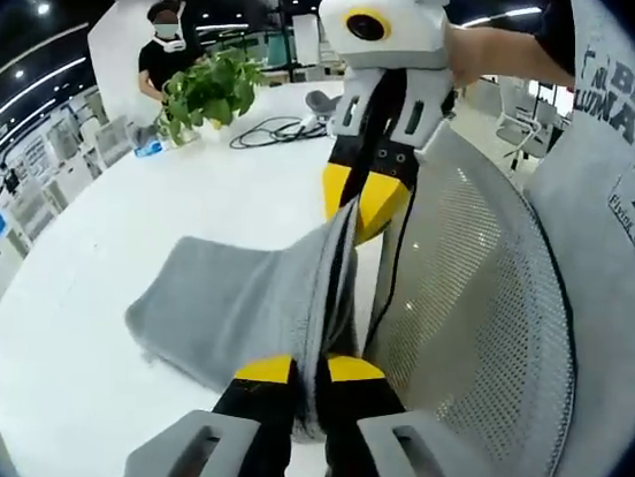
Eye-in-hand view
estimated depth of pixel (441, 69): 11.5cm.
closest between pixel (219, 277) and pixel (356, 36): Pixel (356, 36).
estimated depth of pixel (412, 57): 11.5cm.
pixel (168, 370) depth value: 22.0cm.
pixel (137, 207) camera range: 48.8cm.
